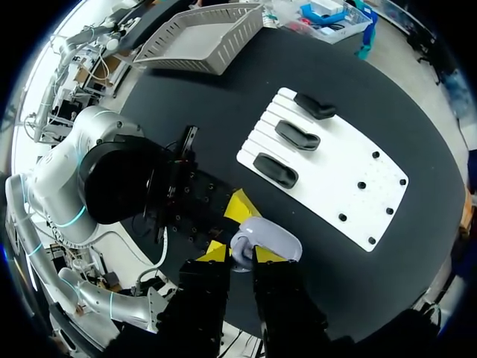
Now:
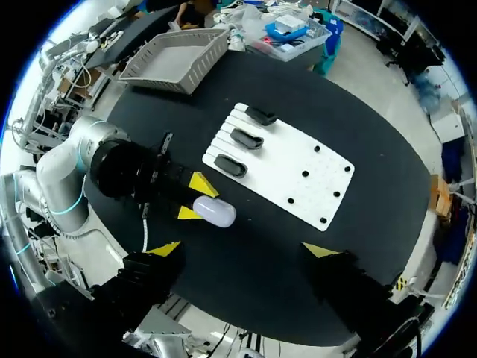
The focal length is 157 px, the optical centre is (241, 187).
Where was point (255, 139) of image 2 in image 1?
[307, 136]
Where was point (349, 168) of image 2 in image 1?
[404, 181]
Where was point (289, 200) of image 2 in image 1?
[340, 216]
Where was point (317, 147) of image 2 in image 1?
[376, 153]
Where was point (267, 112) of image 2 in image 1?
[322, 102]
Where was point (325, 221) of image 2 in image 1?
[374, 241]
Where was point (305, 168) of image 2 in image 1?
[362, 179]
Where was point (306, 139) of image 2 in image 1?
[365, 141]
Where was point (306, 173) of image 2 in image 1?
[363, 184]
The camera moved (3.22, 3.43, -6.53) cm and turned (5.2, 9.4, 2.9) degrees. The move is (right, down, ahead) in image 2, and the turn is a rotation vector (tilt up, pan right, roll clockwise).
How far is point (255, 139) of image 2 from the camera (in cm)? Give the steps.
In image 1: (307, 136)
Lens distortion: too large to triangulate
Estimated depth ~ 28.6 cm
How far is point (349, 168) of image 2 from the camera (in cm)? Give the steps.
In image 1: (404, 181)
Lens distortion: too large to triangulate
Estimated depth ~ 27.5 cm
